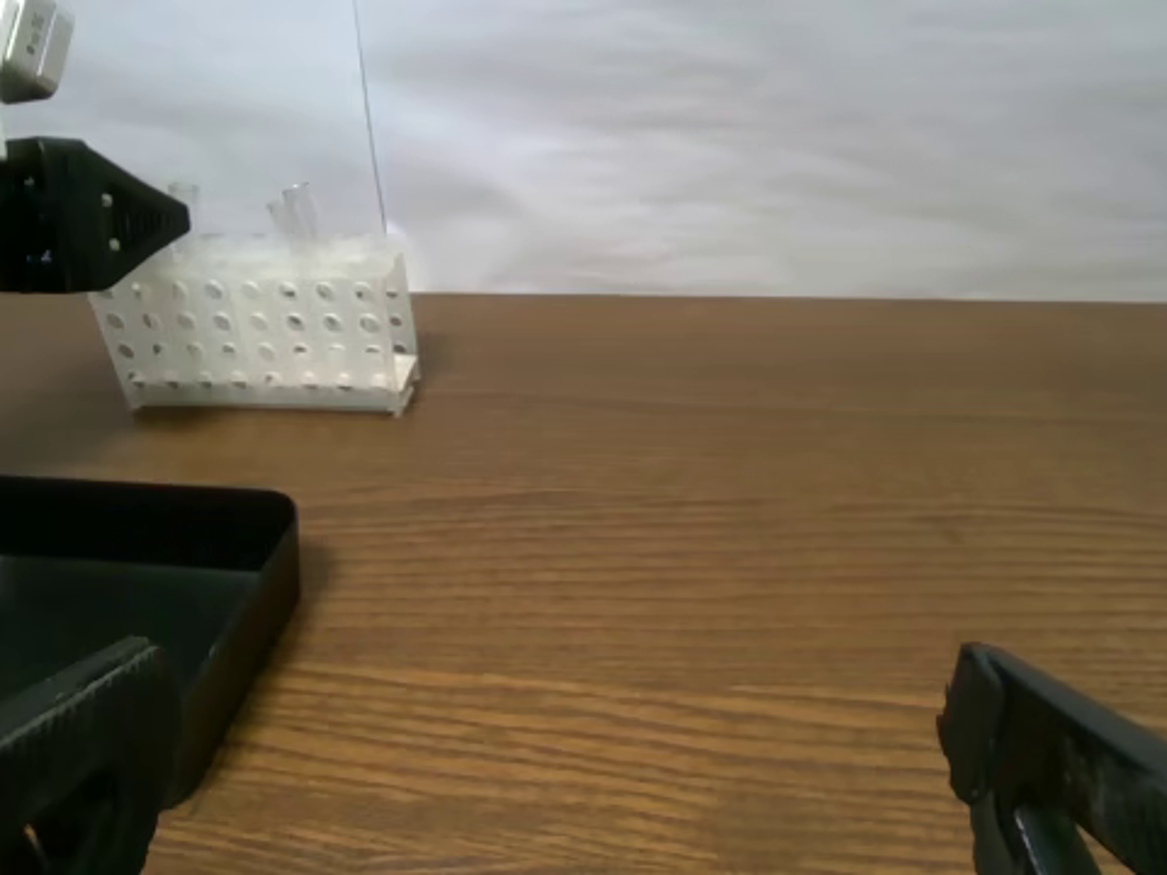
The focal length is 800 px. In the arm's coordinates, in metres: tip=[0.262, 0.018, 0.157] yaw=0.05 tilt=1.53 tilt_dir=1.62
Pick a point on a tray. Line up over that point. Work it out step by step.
Tray: at (30, 611)
Where the gripper would land: below the image
Offset right in the image ≈ -0.240 m
Offset up in the image ≈ 0.187 m
Image right, in the arm's axes = (cos(yaw), sin(yaw)) = (cos(0.05), sin(0.05)) = (0.999, 0.050)
Image up, in the arm's axes = (-sin(yaw), cos(yaw)) = (-0.050, 0.999)
Move = offset right × image right + offset up × image up = -0.240 × (0.999, 0.050) + 0.187 × (-0.050, 0.999) = (-0.249, 0.175) m
Goal = tip + move = (0.262, 0.018) + (-0.249, 0.175) = (0.013, 0.193) m
Distance to move = √((-0.249)² + 0.175²) = 0.304 m
Lined up already (within 0.02 m)? 0.304 ≥ 0.02, so no
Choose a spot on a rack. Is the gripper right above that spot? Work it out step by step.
Rack: at (258, 319)
Where the gripper would land: below the image
Offset right in the image ≈ -0.183 m
Offset up in the image ≈ 0.362 m
Image right, in the arm's axes = (cos(yaw), sin(yaw)) = (cos(0.05), sin(0.05)) = (0.999, 0.050)
Image up, in the arm's axes = (-sin(yaw), cos(yaw)) = (-0.050, 0.999)
Move = offset right × image right + offset up × image up = -0.183 × (0.999, 0.050) + 0.362 × (-0.050, 0.999) = (-0.201, 0.352) m
Goal = tip + move = (0.262, 0.018) + (-0.201, 0.352) = (0.061, 0.370) m
Distance to move = √((-0.201)² + 0.352²) = 0.405 m
Lined up (within 0.02 m)? 0.405 ≥ 0.02, so no
